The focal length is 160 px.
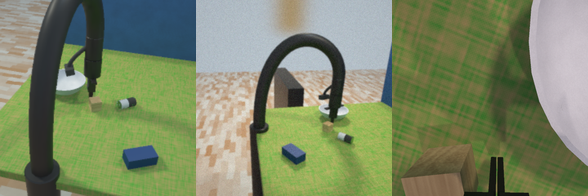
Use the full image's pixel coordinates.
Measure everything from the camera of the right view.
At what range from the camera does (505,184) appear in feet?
0.451

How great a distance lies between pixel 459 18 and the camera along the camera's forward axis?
11.5 cm

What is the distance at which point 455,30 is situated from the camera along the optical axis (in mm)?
117

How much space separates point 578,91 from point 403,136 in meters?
0.140

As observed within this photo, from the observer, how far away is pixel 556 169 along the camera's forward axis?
0.131 meters

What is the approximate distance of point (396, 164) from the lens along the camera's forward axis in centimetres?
14.2

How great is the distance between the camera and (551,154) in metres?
0.129

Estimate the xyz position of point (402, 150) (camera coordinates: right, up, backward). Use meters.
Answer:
(-0.073, -0.044, -0.138)

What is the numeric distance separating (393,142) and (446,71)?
7.5cm

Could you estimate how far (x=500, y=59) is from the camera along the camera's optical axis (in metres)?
0.118

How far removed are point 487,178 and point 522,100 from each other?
2.89 inches

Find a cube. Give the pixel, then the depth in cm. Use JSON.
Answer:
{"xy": [442, 172], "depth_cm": 9.9}

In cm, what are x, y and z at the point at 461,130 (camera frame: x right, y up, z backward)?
(-2.3, -2.6, -13.1)

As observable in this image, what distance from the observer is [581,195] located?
0.134 meters

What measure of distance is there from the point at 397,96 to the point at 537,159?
0.123 meters
